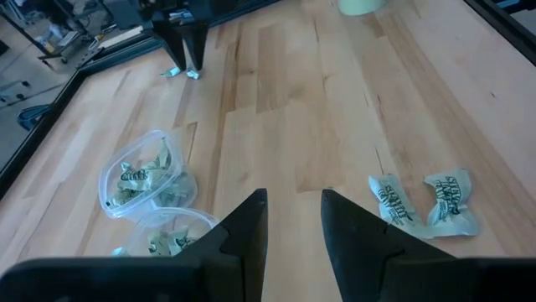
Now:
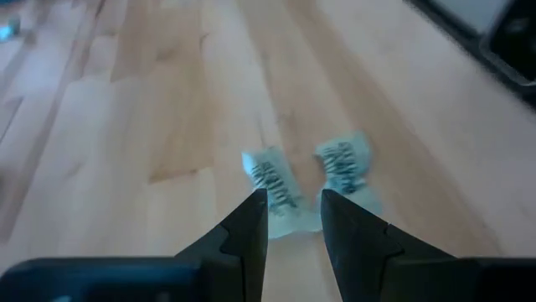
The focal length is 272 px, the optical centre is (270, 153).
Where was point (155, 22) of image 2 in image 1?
[283, 63]
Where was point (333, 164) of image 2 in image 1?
[442, 192]
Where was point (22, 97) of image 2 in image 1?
[196, 122]
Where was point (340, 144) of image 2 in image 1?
[447, 178]
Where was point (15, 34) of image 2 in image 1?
[181, 72]
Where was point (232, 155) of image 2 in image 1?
[358, 178]
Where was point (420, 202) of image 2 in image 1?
[514, 228]
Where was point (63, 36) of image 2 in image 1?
[214, 74]
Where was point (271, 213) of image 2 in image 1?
[394, 223]
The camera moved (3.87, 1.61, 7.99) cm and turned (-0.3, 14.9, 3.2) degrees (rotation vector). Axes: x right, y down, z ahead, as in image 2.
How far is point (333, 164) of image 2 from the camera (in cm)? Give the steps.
Same point in image 1: (442, 192)
Lens distortion: small
Without the rotation = (442, 192) rotated by (0.3, -14.9, -3.2) degrees = (357, 179)
Parallax in x = 357 - 333 = 24 px
Pixels from centre = 357 - 270 = 87 px
Depth = (focal length · move right - pixels from centre · move ahead) / parallax = (272 · 3.87 - 87 · 7.99) / 24 = (1052.64 - 695.13) / 24 = 357.51 / 24 = 14.9 cm
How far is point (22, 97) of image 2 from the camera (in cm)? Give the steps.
Same point in image 1: (196, 122)
Lens distortion: small
Without the rotation = (196, 122) rotated by (0.3, -14.9, -3.2) degrees = (110, 124)
Parallax in x = 110 - 22 = 88 px
Pixels from centre = 110 - 270 = -160 px
Depth = (focal length · move right - pixels from centre · move ahead) / parallax = (272 · 3.87 - (-160) · 7.99) / 88 = (1052.64 - (-1278.4)) / 88 = 2331.04 / 88 = 26.5 cm
